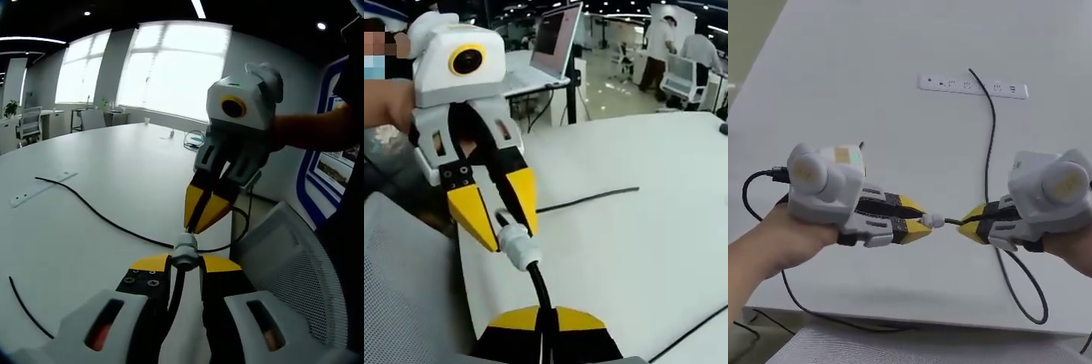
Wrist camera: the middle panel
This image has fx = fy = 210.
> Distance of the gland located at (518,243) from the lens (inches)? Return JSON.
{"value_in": 5.0}
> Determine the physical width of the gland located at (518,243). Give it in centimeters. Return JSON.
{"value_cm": 1.9}
